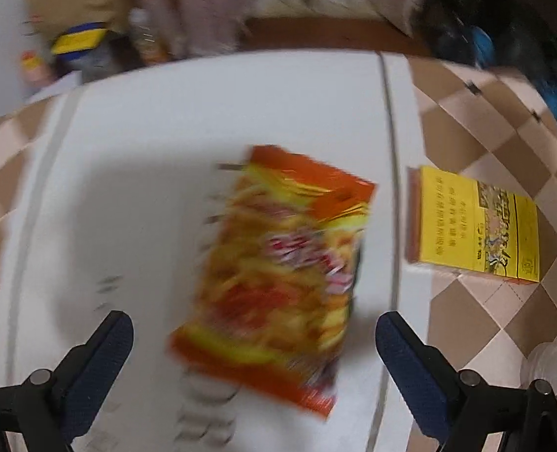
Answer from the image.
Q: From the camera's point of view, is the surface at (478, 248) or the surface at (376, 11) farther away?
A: surface at (376, 11)
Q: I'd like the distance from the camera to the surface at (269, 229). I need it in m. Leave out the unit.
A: 0.122
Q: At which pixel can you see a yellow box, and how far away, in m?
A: (477, 227), 0.136 metres
